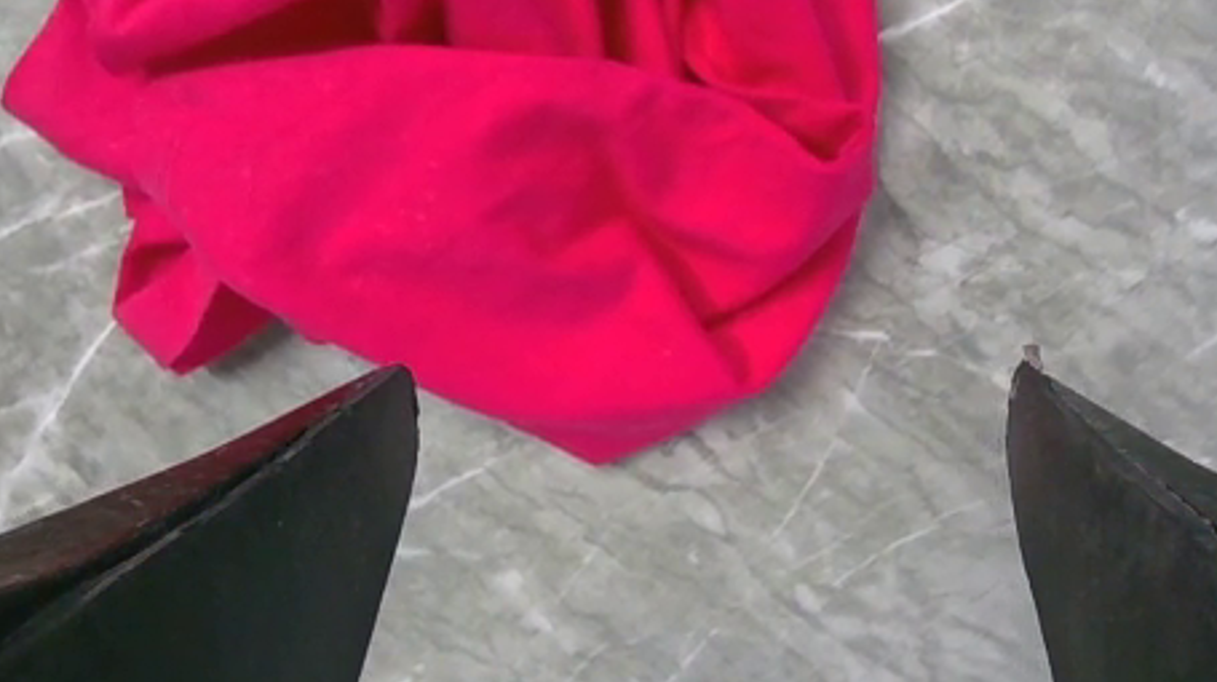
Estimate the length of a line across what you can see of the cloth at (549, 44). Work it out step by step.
Actual size ≈ 24.4 cm
Opposite edges: (33, 44), (875, 44)
Size in pixels = 875 - 33 = 842 px
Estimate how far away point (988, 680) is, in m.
0.310
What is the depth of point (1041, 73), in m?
0.314
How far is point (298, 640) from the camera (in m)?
0.110
